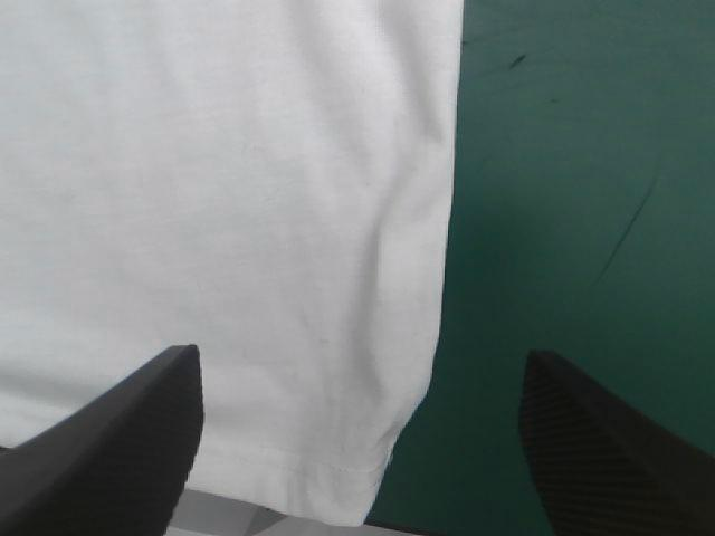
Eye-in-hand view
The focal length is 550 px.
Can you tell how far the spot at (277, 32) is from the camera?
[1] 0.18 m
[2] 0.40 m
[1]
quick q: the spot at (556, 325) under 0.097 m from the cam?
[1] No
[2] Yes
[1]
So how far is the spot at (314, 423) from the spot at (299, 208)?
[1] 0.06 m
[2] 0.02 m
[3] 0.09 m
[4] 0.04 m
[3]
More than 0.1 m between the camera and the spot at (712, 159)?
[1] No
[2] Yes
[2]
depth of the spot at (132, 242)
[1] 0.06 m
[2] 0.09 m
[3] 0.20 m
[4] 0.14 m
[3]
